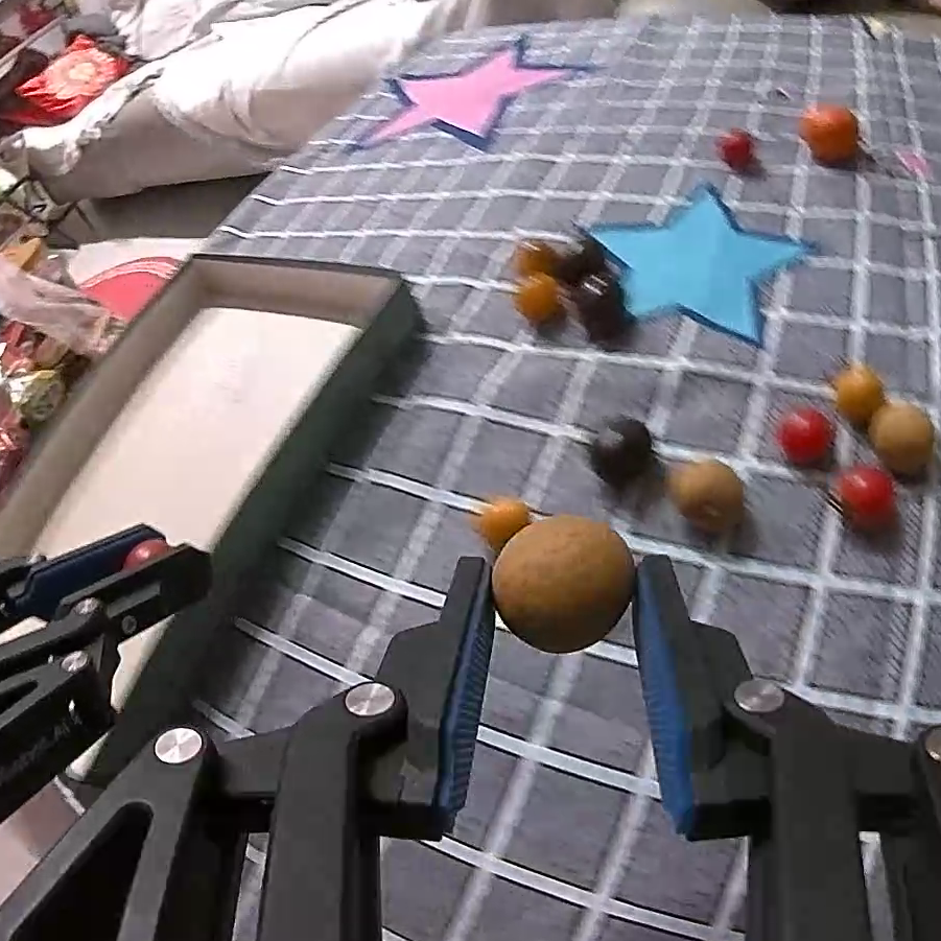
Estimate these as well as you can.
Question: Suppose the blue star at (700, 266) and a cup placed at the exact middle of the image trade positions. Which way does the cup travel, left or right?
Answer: right

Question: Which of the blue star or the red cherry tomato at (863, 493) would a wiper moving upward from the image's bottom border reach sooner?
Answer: the red cherry tomato

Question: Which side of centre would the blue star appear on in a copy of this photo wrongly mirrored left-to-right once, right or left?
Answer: left

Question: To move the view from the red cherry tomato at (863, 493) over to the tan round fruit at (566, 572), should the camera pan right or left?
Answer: left

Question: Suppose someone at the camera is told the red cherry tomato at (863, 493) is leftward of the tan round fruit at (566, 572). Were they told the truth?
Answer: no

